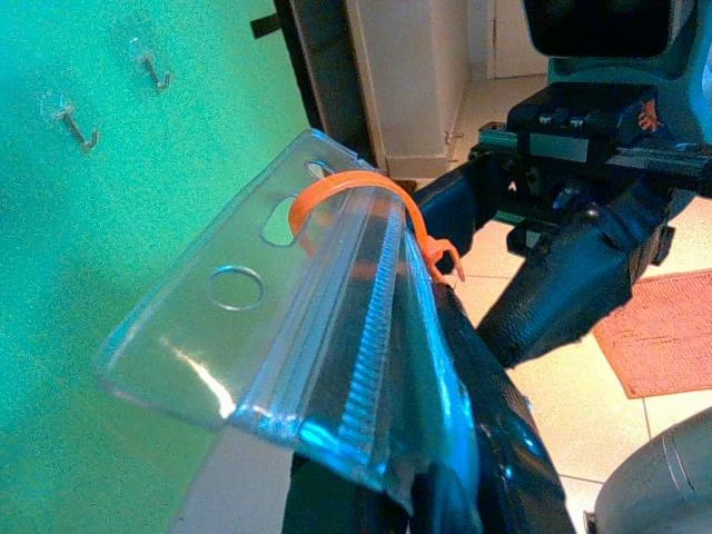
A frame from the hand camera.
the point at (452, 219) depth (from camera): 16.9 cm
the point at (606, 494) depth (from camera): 47.7 cm
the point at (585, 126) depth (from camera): 13.4 cm
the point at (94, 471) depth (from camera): 32.2 cm
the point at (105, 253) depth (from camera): 32.4 cm
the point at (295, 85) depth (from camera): 56.5 cm
